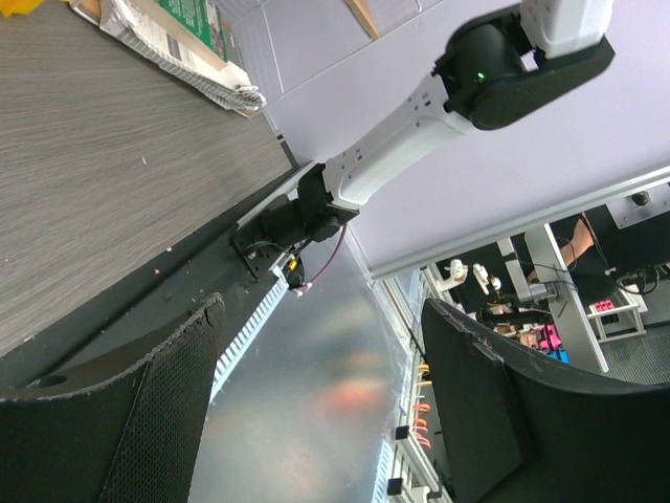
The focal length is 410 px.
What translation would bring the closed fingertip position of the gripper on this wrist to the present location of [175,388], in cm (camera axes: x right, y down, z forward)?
(-3.5, 1.4, -5.1)

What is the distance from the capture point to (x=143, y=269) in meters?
0.416

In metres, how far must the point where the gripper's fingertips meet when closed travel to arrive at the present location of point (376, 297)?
0.818

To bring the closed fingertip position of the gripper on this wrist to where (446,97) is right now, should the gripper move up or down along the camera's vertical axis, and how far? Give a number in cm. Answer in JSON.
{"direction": "up", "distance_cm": 17.5}

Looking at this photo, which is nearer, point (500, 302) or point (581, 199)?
point (581, 199)

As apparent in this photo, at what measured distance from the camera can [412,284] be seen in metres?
1.257

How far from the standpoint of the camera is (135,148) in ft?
1.499

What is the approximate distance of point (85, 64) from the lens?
0.432m

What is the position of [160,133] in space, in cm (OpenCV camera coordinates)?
(-21.5, -14.7, 50.1)

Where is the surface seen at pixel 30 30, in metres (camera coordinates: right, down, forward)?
(-0.292, -0.213, 0.389)

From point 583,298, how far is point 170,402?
100.3 centimetres

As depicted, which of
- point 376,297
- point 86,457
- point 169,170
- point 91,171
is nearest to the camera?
point 86,457

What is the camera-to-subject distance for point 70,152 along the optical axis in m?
0.383

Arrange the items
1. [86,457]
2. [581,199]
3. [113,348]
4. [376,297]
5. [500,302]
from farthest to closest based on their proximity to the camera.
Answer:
1. [500,302]
2. [376,297]
3. [581,199]
4. [113,348]
5. [86,457]

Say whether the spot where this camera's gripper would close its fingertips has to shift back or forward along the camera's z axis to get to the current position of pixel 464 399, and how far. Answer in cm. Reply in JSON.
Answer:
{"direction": "back", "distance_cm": 4.4}

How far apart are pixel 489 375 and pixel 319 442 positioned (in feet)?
1.777

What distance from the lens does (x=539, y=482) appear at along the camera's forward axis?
72mm

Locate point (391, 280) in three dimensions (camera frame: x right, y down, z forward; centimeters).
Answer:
(14.6, 7.1, 109.1)

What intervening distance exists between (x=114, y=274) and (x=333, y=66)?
0.596 m

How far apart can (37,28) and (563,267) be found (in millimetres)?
1017

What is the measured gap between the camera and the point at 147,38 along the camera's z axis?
0.496 meters

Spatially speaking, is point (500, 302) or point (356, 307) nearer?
point (356, 307)

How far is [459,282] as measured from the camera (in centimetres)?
142.2

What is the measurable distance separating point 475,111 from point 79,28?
1.414 feet

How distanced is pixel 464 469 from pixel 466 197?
0.804m

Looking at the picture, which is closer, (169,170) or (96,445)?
(96,445)

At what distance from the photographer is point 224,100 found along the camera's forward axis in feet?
2.031
